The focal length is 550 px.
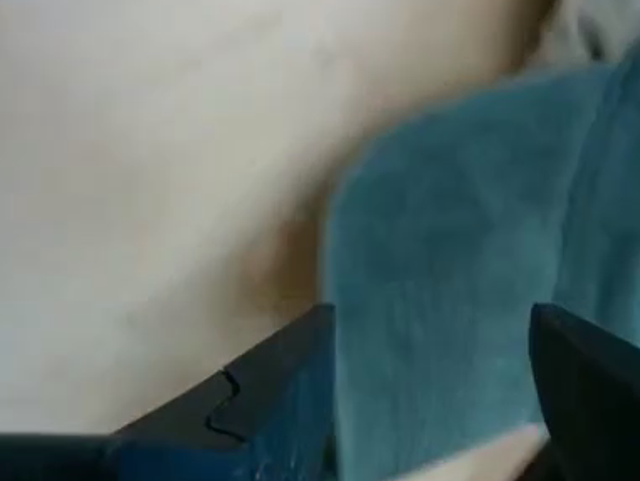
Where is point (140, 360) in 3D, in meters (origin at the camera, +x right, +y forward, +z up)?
(-0.047, 0.150, -0.032)

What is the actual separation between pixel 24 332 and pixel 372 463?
9.8 centimetres

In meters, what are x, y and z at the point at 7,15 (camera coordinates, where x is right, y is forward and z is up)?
(-0.061, 0.110, 0.044)

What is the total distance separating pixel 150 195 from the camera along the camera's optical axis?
13.8cm

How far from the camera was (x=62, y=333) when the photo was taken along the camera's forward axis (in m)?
0.136

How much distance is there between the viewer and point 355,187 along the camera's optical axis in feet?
0.503

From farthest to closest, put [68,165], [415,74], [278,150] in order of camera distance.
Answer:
1. [415,74]
2. [278,150]
3. [68,165]

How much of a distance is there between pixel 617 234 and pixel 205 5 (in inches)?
5.33

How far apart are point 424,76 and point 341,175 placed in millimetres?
46

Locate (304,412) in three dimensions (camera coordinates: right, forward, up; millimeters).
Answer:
(-2, 89, -28)

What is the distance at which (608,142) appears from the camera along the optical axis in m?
0.169

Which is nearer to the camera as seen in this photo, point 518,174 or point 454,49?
point 518,174

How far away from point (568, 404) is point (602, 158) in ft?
0.367

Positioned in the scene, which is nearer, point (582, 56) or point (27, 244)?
point (27, 244)

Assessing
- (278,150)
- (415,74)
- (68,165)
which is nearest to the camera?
(68,165)

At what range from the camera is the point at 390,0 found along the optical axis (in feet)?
0.536

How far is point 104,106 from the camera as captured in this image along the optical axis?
126 mm

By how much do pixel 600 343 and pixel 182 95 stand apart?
0.107m

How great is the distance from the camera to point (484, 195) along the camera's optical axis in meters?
0.159

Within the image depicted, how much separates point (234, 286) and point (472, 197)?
0.075 metres

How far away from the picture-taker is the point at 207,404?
6.8cm

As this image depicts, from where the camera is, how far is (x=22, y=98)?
0.381 feet

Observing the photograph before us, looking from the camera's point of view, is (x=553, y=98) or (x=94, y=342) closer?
(x=94, y=342)
